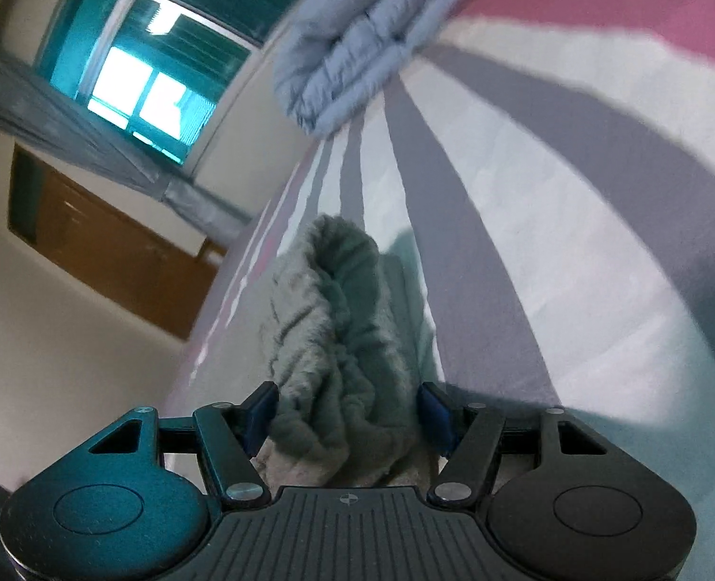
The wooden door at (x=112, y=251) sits 192.5 cm from the camera.
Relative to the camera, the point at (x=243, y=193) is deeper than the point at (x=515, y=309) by 166.3 cm.
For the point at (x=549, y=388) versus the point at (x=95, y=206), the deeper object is the point at (x=95, y=206).
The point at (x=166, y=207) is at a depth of 179.2 cm.
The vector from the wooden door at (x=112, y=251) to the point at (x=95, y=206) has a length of 33.8 cm.
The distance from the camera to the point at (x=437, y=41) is 52.6 cm.
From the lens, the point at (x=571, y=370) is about 11.3 cm away.
